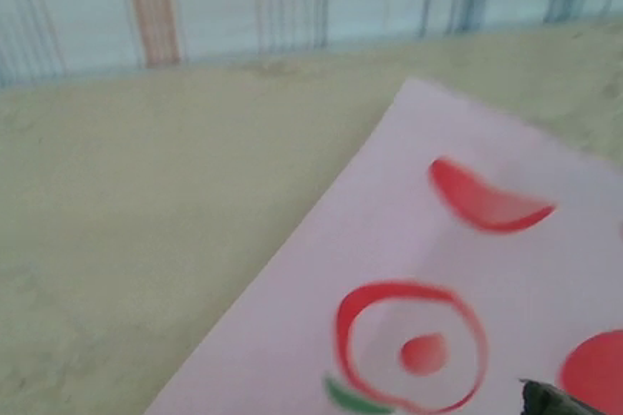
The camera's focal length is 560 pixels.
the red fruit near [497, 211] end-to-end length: 5.4 cm.
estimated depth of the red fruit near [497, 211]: 28.2 cm.
